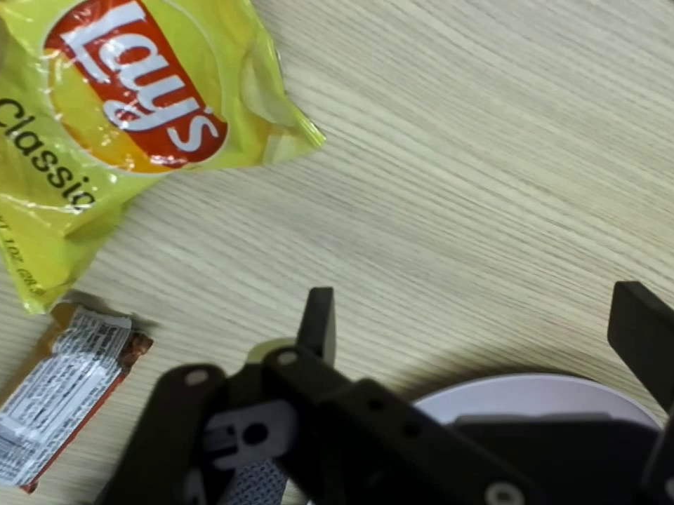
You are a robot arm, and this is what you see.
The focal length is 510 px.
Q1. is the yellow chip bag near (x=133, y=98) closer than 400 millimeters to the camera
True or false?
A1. true

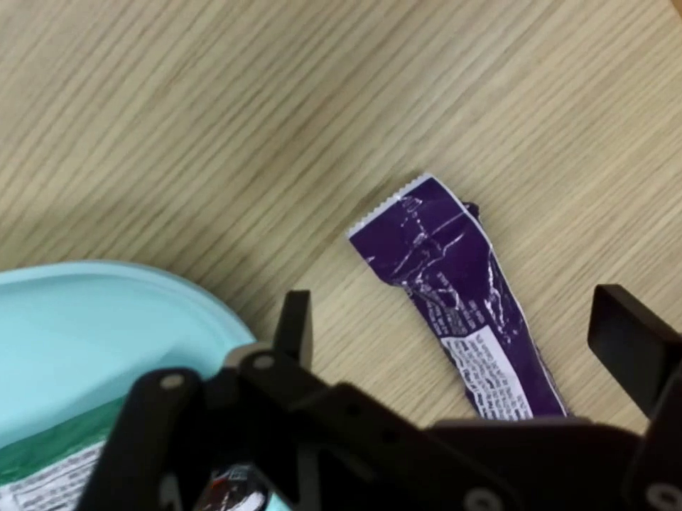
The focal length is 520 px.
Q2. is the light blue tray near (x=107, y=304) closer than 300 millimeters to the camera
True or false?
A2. true

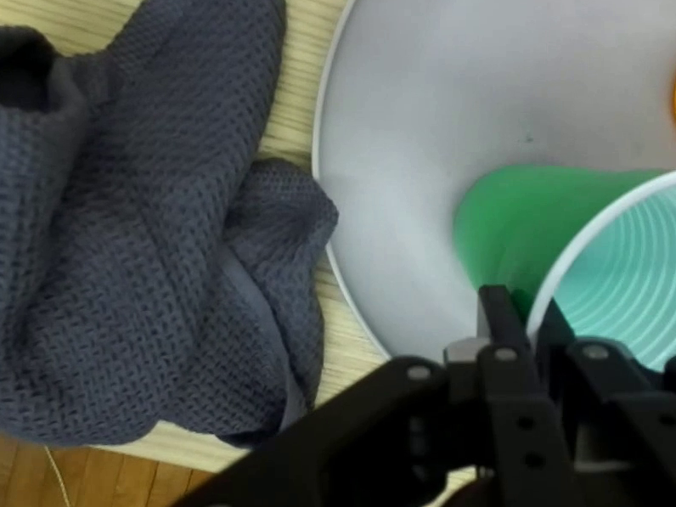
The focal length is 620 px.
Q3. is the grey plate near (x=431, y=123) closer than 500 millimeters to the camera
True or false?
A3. true

